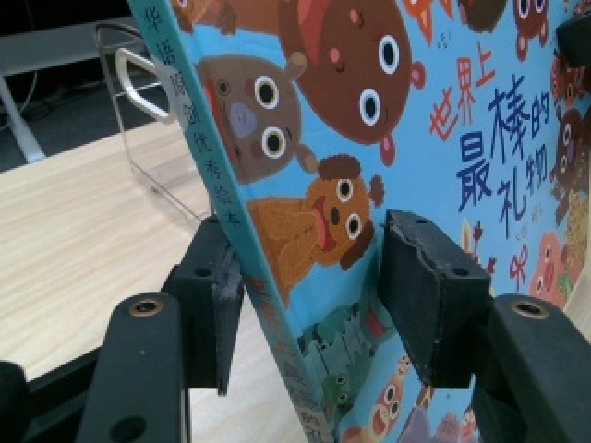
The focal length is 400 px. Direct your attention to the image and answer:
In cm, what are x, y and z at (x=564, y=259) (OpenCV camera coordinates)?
(16.5, 2.3, 25.1)

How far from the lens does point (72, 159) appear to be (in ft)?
1.369

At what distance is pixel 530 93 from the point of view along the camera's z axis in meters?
0.188

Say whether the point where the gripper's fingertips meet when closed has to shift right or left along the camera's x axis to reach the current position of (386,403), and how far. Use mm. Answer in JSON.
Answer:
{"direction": "right", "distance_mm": 19}

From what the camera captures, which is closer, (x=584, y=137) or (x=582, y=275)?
(x=584, y=137)

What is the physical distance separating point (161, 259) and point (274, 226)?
0.828ft

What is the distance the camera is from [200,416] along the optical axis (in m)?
0.218

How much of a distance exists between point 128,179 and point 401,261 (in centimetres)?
35.7

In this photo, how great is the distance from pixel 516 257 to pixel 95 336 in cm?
24.9

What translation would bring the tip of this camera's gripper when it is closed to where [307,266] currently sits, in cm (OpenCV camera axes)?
(-0.3, 0.2, -2.9)

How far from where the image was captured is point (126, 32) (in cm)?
26.7

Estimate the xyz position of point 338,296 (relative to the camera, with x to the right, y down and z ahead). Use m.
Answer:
(0.010, 0.017, 0.092)

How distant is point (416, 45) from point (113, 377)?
10.3 centimetres

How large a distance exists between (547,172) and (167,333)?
219 millimetres

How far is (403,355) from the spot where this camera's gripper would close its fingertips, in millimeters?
41

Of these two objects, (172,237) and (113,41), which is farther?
(172,237)

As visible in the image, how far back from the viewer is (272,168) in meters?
0.077

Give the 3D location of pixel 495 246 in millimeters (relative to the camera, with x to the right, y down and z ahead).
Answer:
(86, 11, 175)

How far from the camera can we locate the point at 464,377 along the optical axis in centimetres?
8.0

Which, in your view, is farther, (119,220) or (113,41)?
(119,220)

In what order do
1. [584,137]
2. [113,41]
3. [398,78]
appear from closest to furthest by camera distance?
[398,78] → [584,137] → [113,41]

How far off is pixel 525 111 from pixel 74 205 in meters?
0.352

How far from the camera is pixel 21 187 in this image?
376mm

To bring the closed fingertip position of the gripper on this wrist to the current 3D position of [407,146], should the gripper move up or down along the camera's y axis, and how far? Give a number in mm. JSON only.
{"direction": "up", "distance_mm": 28}

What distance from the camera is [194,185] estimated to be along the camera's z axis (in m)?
0.374

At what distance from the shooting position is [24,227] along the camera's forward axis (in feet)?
1.085

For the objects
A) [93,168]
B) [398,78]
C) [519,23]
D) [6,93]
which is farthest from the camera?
[6,93]
